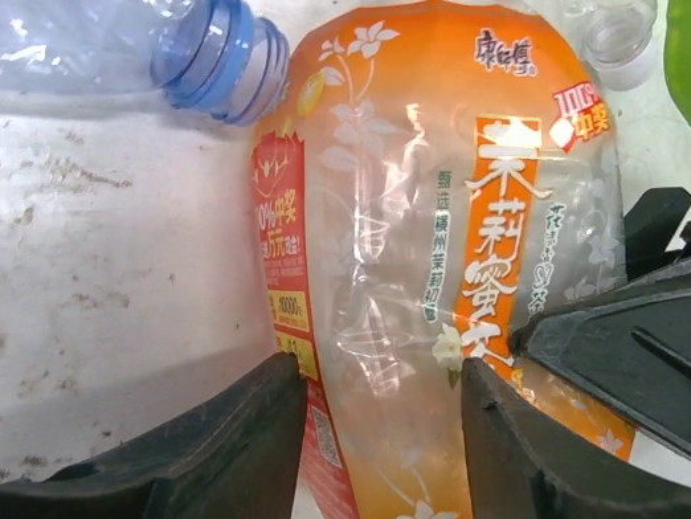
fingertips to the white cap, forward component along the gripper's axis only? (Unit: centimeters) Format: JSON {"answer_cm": 18.7}
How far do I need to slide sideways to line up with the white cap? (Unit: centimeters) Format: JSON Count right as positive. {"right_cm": 11.5}
